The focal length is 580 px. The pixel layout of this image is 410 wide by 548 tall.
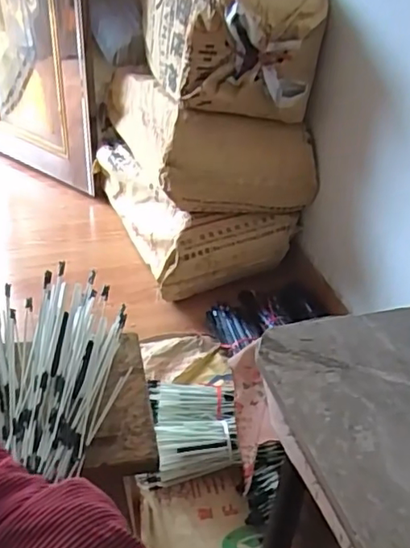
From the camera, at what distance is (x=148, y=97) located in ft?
5.566

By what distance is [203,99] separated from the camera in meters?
1.431

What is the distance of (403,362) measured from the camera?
1.481 ft

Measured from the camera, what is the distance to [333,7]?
52.40 inches

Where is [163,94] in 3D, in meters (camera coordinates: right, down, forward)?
(-0.109, -0.462, 1.544)

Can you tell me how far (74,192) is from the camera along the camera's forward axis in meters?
2.265

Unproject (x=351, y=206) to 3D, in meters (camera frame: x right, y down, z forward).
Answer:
(0.414, -0.188, 1.679)

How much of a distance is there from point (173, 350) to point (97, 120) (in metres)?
1.041

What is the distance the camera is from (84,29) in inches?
88.15

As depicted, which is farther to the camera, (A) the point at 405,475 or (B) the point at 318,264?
(B) the point at 318,264

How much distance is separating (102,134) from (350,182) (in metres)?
0.977

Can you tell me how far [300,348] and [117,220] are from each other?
171.2 centimetres

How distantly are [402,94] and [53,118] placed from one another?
4.916 ft

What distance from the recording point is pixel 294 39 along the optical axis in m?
1.352

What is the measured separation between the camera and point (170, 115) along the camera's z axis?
149.4 centimetres

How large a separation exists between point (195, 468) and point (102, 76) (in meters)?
1.505

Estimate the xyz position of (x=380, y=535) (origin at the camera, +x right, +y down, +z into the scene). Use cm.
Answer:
(10.2, 15.2, 33.2)

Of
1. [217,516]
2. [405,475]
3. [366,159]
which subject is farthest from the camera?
[366,159]

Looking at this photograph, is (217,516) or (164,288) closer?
(217,516)

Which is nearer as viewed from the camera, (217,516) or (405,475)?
(405,475)

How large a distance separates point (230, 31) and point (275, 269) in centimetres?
78.2

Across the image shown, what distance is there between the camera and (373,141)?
1.562m

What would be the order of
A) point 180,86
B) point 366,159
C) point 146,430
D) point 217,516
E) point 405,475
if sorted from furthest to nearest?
point 366,159 > point 180,86 > point 217,516 > point 146,430 > point 405,475
